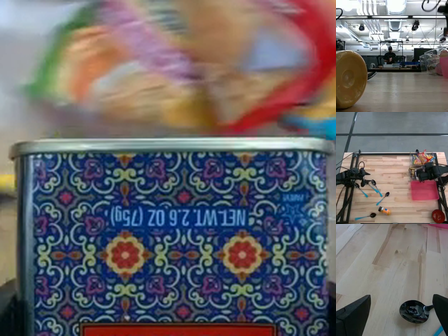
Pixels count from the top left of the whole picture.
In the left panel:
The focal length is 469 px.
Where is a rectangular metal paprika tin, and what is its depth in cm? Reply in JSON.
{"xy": [172, 305], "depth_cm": 8.9}
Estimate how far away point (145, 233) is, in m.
0.089
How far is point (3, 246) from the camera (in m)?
0.261
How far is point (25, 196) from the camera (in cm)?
9.0
